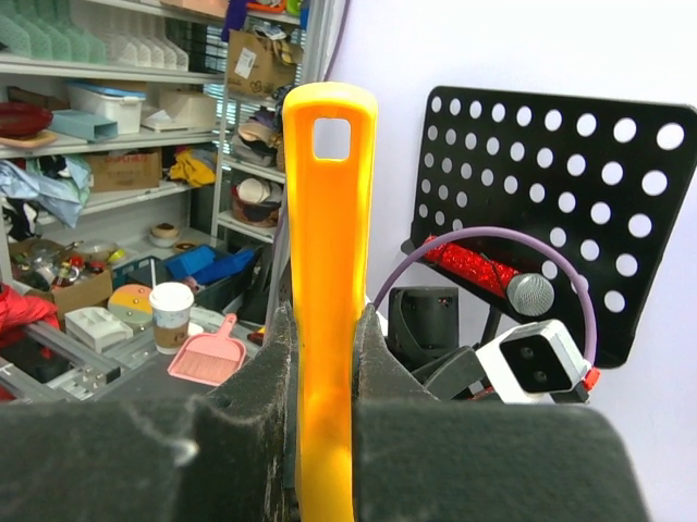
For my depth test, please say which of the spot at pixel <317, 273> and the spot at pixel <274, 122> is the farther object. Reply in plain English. The spot at pixel <274, 122> is the farther one.
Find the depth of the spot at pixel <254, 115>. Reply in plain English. Its depth is about 2.41 m.
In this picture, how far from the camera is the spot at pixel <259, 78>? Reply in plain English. I'd estimate 2.26 m.
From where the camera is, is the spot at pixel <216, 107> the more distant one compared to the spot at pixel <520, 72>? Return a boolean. true
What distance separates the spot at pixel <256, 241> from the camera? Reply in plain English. It's about 2.72 m away.
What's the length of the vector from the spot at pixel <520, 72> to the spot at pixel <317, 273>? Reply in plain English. approx 0.58 m
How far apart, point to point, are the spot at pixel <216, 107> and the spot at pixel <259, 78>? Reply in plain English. approx 0.52 m
